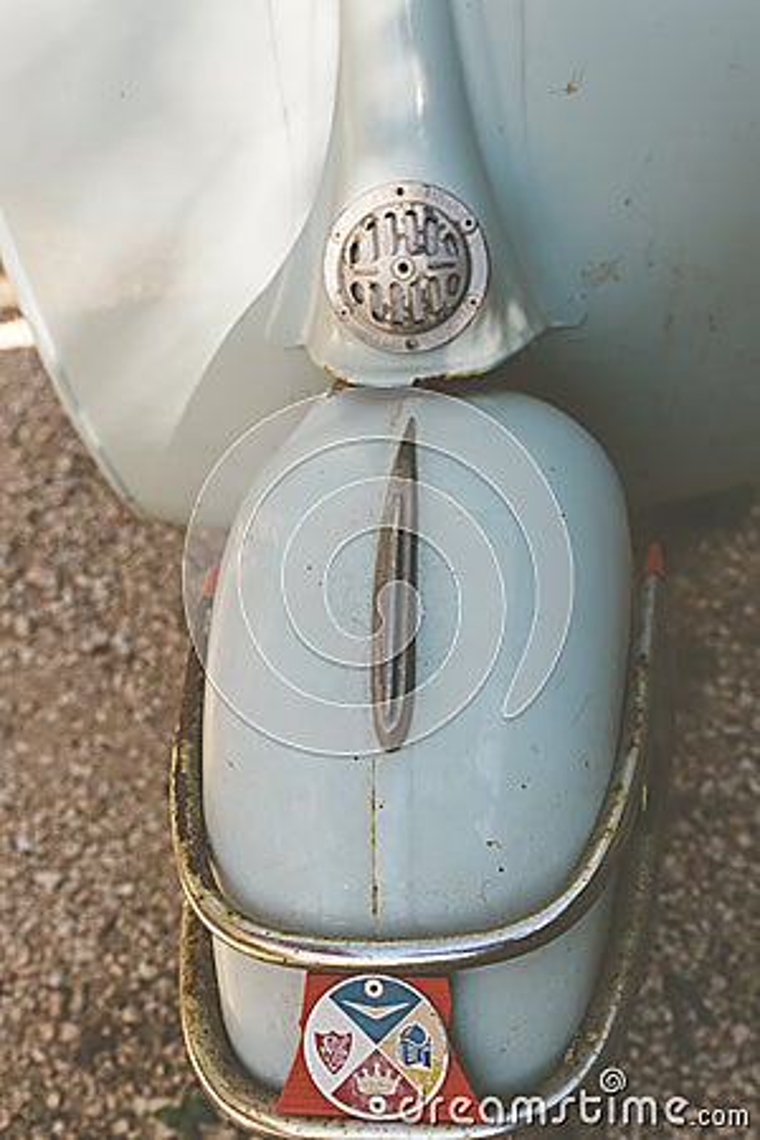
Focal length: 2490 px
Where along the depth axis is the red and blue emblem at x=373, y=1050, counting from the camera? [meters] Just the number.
1.253
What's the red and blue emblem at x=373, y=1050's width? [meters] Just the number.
0.077
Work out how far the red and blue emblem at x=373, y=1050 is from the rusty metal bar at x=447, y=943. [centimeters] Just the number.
7.5
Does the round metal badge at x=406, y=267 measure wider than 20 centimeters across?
no
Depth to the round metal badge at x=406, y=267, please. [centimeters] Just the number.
134.9
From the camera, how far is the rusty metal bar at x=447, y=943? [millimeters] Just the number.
1221
